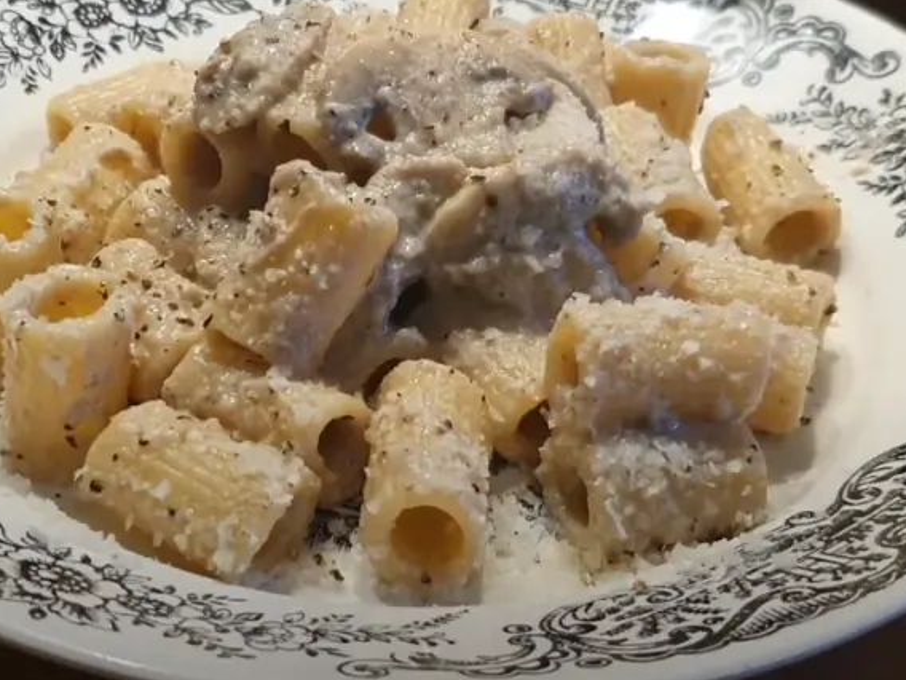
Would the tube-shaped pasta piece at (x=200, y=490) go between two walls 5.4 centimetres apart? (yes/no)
Yes
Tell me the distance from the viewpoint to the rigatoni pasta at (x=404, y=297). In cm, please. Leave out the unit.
40
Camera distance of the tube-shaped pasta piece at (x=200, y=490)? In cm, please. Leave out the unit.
36
